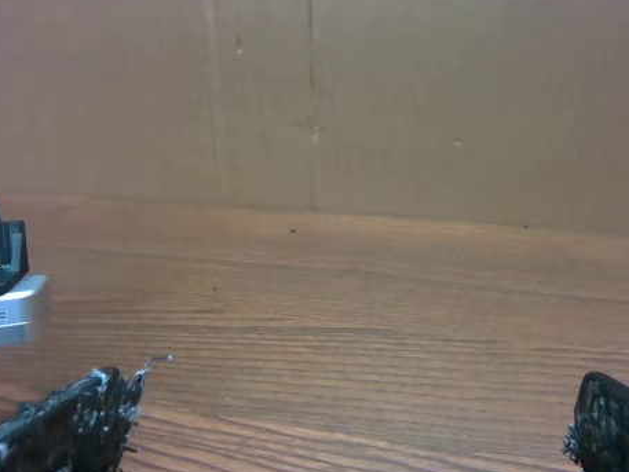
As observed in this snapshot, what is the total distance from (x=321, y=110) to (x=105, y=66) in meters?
0.317

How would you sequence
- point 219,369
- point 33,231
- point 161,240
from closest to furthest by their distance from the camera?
1. point 219,369
2. point 161,240
3. point 33,231

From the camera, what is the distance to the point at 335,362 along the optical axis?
371mm

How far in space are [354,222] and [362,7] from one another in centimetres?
27.4

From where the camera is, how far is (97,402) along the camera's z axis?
88mm

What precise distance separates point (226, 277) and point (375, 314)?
0.174 m

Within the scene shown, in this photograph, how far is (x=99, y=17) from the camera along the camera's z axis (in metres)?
0.631

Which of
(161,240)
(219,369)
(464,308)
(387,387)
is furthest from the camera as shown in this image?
(161,240)

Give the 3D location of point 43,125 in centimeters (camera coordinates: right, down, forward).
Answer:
(-41.1, -16.9, 72.2)

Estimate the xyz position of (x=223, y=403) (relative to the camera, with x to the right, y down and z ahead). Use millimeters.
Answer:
(-66, 124, 340)

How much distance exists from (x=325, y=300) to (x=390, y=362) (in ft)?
0.355

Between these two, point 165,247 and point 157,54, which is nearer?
point 165,247

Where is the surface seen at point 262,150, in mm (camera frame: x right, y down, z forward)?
(-72, -122, 646)

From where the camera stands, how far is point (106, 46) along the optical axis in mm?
645

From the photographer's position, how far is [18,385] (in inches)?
14.59

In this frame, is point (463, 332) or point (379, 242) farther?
point (379, 242)

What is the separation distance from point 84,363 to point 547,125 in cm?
55.9

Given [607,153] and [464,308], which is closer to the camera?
[464,308]

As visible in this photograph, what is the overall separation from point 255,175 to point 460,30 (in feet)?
1.110

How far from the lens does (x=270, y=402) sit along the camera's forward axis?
33.8cm

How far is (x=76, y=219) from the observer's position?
0.672m

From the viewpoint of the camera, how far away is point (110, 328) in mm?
432

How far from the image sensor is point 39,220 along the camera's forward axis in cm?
67.2
